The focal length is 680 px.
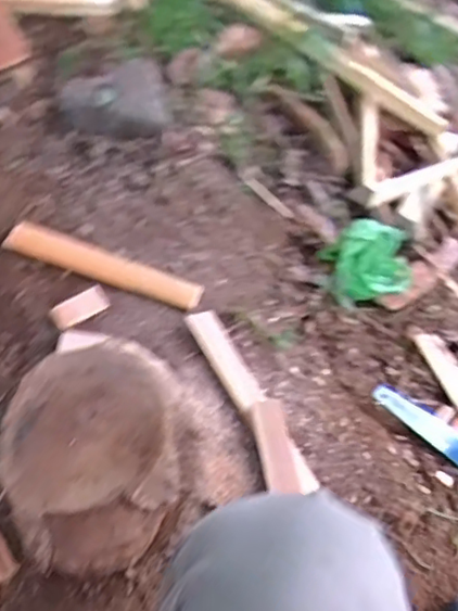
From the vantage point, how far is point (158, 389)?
71.3 cm

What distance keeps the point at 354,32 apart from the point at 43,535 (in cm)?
135.1

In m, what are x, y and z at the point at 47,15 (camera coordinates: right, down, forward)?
(-0.327, -0.508, 1.308)

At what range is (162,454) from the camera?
68.0 centimetres

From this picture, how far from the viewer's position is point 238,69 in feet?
4.44

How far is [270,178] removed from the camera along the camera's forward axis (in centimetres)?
134.3

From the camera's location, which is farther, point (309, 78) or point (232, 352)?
point (309, 78)

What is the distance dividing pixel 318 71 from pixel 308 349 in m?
0.77

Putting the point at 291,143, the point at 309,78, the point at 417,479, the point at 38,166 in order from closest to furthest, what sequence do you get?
the point at 417,479 → the point at 38,166 → the point at 291,143 → the point at 309,78

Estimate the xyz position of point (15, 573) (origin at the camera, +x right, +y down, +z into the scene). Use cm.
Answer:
(-24.6, 30.7, 73.5)

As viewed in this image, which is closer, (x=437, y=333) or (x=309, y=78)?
(x=437, y=333)

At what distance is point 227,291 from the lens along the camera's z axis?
1046 millimetres

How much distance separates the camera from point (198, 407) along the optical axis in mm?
871

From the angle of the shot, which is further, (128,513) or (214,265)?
(214,265)

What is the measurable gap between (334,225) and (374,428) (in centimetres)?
50.1

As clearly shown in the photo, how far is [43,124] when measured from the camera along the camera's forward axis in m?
1.15

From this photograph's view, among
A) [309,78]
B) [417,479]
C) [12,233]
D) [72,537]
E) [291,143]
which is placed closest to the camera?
[72,537]

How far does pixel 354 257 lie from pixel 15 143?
0.60 m

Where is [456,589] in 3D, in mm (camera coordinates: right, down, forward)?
(289, 360, 827)

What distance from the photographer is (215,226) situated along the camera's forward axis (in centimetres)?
113.9

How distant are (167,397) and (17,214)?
0.47m

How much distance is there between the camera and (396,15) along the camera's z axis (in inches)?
82.12

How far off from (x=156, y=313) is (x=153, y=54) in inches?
23.22
